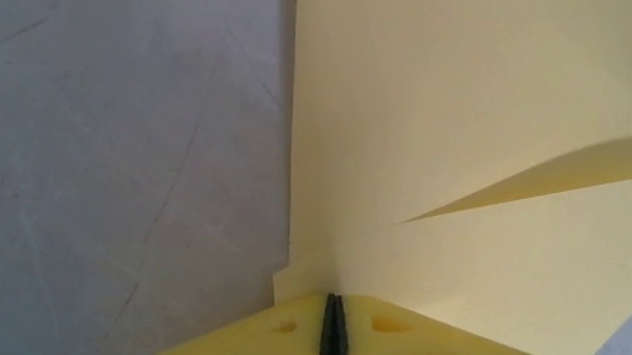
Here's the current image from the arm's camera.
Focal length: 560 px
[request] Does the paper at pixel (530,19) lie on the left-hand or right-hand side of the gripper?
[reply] right
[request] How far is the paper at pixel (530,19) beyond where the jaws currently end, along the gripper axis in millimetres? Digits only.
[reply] 21
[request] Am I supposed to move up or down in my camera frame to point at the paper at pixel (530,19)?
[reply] up
